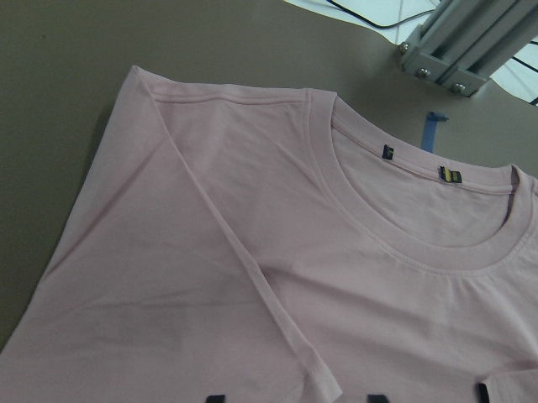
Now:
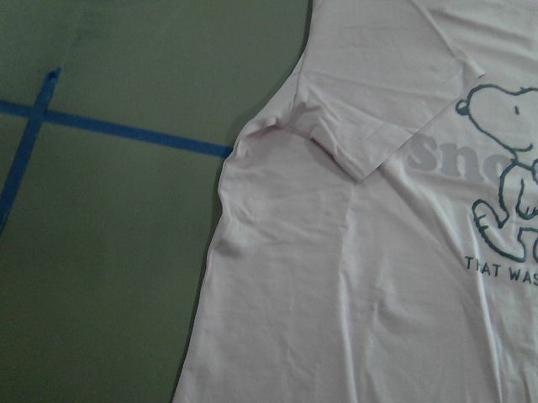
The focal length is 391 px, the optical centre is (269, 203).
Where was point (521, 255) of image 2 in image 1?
out of view
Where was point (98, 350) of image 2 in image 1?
out of view
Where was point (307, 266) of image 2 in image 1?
out of view
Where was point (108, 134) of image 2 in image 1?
out of view
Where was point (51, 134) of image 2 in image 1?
out of view
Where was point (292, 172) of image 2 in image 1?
out of view
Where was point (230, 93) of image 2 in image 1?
out of view
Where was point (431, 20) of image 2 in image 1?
[268, 285]
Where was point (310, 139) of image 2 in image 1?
out of view
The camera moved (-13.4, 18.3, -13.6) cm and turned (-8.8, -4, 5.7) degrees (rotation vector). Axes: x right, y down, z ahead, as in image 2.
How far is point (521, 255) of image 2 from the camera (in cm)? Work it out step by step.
In image 1: out of view, so can't triangulate
Depth ≈ 31.9 cm
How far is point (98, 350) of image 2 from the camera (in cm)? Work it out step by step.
In image 1: out of view, so can't triangulate
Depth ≈ 25.6 cm
